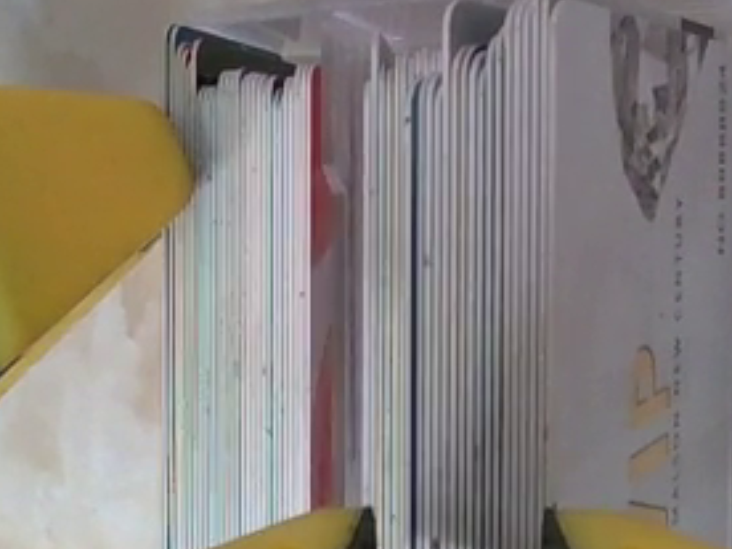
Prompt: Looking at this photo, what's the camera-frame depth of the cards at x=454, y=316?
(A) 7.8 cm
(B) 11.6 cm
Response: (B) 11.6 cm

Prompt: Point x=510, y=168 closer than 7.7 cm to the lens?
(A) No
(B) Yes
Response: (A) No

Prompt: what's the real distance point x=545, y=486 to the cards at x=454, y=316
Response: 2.0 cm

